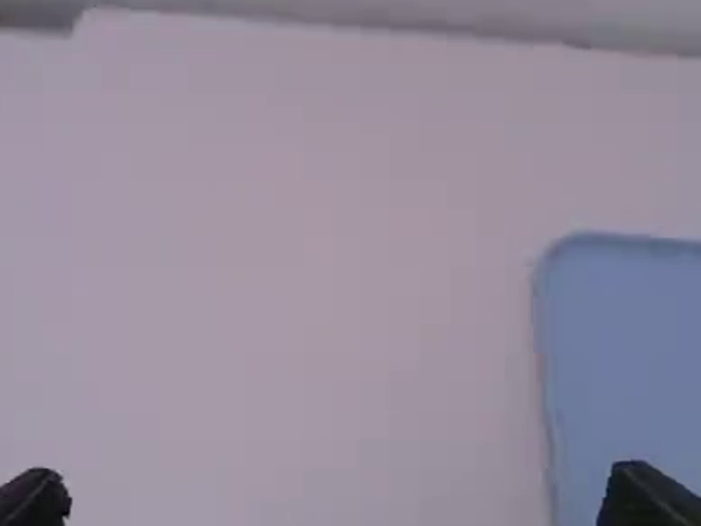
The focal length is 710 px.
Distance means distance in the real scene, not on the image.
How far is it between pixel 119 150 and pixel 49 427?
0.178 metres

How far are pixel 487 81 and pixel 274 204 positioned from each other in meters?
0.180

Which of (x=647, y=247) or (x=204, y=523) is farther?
(x=647, y=247)

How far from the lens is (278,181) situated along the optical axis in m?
0.434

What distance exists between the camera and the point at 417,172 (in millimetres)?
444

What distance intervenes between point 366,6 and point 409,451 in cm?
32.9

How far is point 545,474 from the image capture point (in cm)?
34.9

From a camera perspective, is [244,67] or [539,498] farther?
[244,67]

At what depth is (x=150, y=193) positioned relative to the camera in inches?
16.64

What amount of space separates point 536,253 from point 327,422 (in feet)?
0.524

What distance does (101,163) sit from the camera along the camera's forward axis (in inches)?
17.01

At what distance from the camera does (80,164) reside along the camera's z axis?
1.414 ft

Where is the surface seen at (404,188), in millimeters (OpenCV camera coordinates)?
(33, -46, 436)

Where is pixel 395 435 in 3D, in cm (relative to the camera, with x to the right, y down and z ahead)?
(2.2, 8.5, 35.4)

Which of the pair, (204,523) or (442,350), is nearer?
(204,523)

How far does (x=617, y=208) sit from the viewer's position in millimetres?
438

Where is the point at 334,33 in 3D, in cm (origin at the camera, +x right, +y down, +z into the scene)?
(-1.2, -16.7, 51.0)

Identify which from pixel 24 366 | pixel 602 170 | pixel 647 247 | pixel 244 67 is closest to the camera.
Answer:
pixel 24 366

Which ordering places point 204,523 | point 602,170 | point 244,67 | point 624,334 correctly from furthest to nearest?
point 244,67 → point 602,170 → point 624,334 → point 204,523

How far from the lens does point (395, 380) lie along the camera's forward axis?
369 mm

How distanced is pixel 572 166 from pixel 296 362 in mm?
221

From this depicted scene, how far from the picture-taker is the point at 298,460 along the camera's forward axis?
34.5 centimetres
